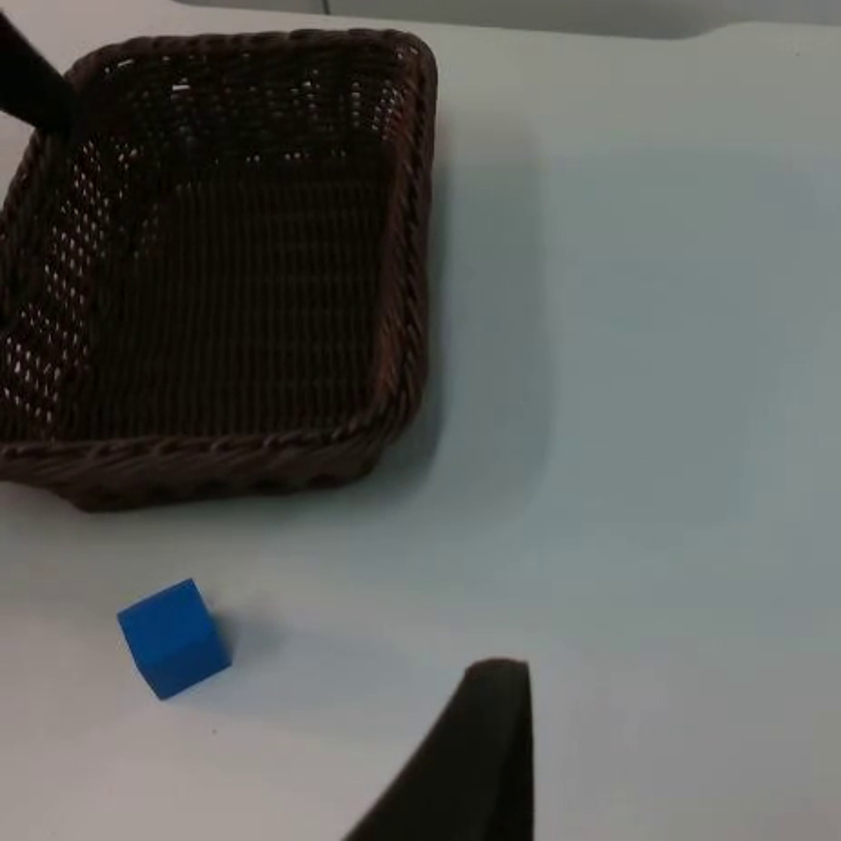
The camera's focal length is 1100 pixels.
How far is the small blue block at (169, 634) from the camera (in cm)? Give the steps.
Real span: about 3.7 cm
Edges: (152, 597), (193, 684)
Apparent span = sqrt((193 - 152)^2 + (684 - 597)^2) = 96 px
Distance from the camera = focal length * real span / apparent span = 1100 * 3.7 / 96 = 42.4 cm
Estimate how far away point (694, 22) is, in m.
0.74
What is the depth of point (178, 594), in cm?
41.5
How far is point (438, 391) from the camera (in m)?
0.52
